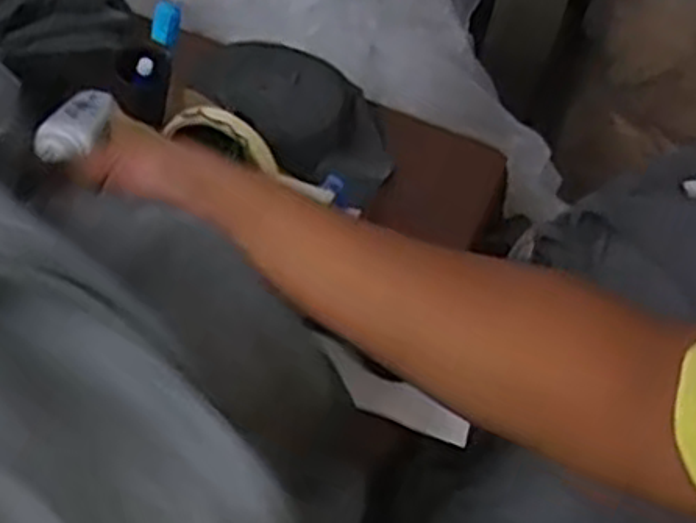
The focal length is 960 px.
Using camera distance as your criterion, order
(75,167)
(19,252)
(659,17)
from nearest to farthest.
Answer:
(19,252), (75,167), (659,17)

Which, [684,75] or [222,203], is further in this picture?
[684,75]

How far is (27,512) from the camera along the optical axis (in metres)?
0.254

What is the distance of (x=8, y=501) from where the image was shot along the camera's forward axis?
253mm

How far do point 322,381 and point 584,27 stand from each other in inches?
45.25

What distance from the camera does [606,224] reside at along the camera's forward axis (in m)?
0.811

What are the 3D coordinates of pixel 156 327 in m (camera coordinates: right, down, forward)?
(-0.069, 0.024, 0.341)

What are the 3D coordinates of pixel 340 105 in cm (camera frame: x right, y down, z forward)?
(-0.6, -12.6, 78.4)

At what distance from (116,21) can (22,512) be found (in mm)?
634

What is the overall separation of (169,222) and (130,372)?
142mm

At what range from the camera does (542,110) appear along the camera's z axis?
1642 millimetres

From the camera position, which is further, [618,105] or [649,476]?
[618,105]

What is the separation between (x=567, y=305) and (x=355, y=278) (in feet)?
0.326

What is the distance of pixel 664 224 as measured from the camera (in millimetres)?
806

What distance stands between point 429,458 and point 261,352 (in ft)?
0.931

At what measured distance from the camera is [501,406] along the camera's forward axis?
432 mm

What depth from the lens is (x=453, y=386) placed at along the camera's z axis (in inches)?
17.34

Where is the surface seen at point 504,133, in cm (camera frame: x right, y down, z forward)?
(15.6, -12.7, 96.9)

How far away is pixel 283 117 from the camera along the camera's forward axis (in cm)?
75.6

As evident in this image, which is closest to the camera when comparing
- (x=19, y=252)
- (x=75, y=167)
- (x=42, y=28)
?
(x=19, y=252)

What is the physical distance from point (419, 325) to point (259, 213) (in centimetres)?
9.7

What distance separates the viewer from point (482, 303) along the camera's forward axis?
446 mm

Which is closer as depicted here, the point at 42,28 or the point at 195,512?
the point at 195,512
